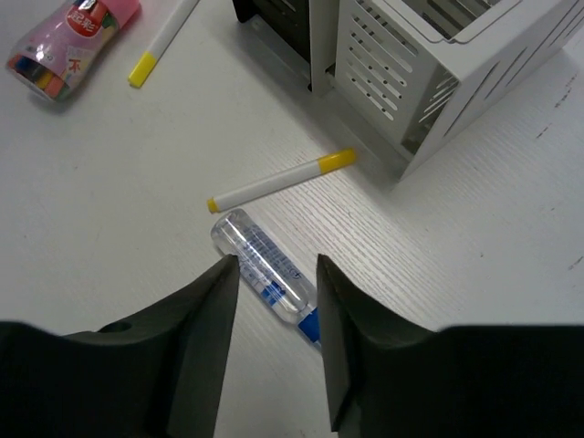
Of the two, the surface at column 338, row 125 and the bottle located at column 260, row 265, which is closest to the camera? Going with the bottle located at column 260, row 265.
Which would the camera see as farther away: the surface at column 197, row 287 or the surface at column 435, row 109? The surface at column 435, row 109 is the more distant one.
Is the surface at column 24, row 98 farther from the camera than the surface at column 361, row 286, or is it the other way around? Farther: the surface at column 24, row 98
Measure how far the surface at column 361, row 286 and the surface at column 435, row 109 are from each other. That's roughly 13.0 centimeters.
